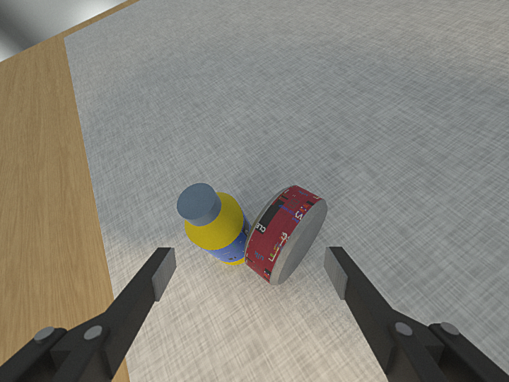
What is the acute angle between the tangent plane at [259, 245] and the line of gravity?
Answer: 51 degrees
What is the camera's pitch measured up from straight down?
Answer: 33 degrees
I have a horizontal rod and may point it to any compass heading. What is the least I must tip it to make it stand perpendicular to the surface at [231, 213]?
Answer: 31 degrees
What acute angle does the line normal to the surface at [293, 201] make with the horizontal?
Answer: 70 degrees
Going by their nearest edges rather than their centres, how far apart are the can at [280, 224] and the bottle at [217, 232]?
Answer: 11 mm
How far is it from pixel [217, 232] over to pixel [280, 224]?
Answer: 49 mm
